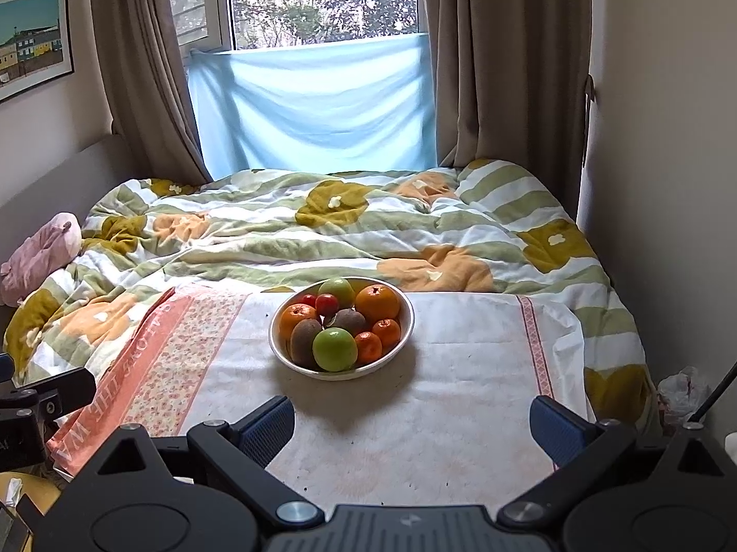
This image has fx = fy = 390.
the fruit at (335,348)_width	5 centimeters
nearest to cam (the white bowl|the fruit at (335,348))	the fruit
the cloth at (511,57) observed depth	114 centimeters
